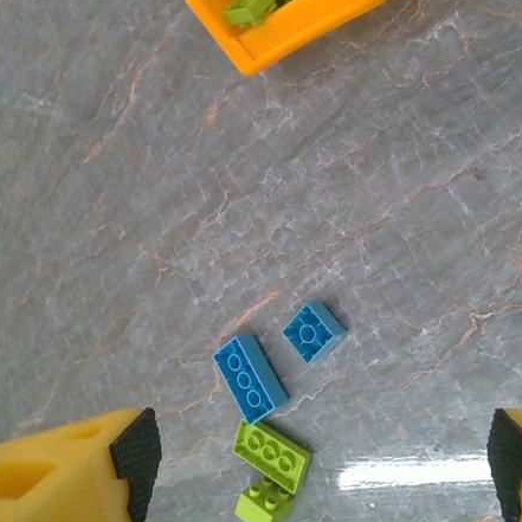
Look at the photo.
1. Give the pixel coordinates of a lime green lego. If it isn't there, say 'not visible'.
(272, 455)
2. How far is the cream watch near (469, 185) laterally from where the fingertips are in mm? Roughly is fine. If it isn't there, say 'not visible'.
not visible
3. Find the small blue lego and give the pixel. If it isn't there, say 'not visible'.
(315, 332)
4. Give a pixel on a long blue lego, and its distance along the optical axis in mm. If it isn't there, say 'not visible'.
(251, 378), 358 mm
